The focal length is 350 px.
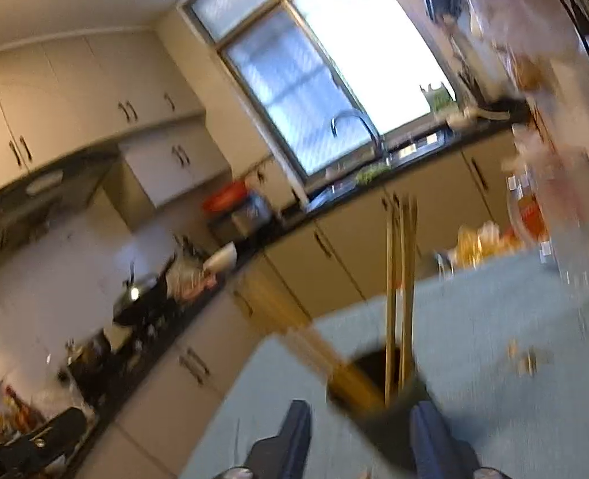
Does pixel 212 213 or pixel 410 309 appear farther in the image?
pixel 212 213

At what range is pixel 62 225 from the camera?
156.1 centimetres

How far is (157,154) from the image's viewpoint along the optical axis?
1872 millimetres

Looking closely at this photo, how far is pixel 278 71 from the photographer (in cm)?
213.0

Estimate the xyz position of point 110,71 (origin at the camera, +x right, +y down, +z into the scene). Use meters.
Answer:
(-1.088, -1.022, 1.687)

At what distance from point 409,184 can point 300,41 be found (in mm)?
1272

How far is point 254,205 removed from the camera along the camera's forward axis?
1863 mm

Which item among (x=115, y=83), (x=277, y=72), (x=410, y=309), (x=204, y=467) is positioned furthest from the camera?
(x=277, y=72)

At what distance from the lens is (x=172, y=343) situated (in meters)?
1.225

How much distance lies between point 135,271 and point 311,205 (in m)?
1.014

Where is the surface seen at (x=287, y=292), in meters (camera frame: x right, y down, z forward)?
(-0.040, 0.277, 1.857)

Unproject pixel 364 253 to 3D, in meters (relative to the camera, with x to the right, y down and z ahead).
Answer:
(0.321, 0.062, 1.620)

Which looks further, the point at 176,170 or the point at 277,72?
the point at 277,72

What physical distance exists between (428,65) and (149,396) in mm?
2053

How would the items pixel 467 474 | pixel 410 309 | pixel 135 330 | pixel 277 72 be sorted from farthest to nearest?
1. pixel 277 72
2. pixel 135 330
3. pixel 410 309
4. pixel 467 474

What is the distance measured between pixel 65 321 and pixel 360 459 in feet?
5.150

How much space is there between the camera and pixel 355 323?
1.866ft

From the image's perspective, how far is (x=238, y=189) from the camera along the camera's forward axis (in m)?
2.186

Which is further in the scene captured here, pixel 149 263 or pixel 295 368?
pixel 149 263

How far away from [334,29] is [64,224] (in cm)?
180.5

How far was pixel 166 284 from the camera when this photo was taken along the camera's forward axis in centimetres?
151.7

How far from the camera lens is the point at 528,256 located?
43.6cm

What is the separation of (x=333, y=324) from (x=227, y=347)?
91.7cm
